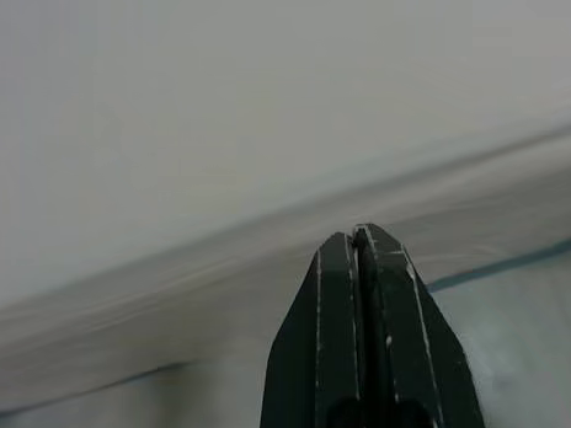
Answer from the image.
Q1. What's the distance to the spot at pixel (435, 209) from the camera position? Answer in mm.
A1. Its depth is about 396 mm.

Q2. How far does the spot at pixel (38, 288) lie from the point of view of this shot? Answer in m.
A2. It's 0.389 m away.

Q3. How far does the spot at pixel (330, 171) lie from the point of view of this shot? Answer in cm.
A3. It's roughly 38.6 cm from the lens.

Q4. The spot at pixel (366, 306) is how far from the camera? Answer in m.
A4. That's 0.083 m.

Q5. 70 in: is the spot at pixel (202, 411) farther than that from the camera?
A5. Nope

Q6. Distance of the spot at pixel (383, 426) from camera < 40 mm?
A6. Nope

